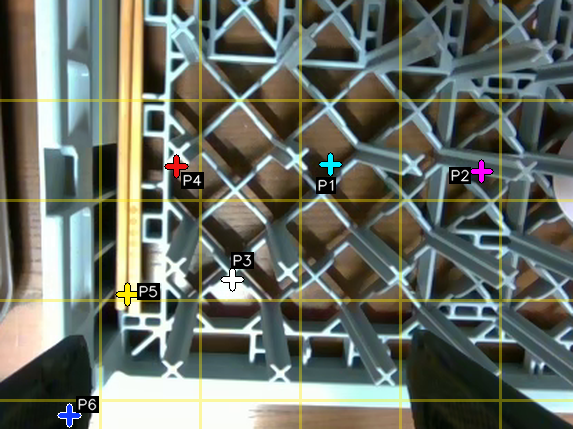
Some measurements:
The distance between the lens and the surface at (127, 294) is 27.8 cm.
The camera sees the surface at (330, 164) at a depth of 29.4 cm.
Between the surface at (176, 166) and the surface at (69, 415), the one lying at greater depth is the surface at (176, 166).
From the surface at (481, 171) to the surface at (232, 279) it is 16.6 cm.
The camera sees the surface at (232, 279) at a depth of 30.4 cm.
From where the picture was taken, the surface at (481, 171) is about 25.5 cm away.
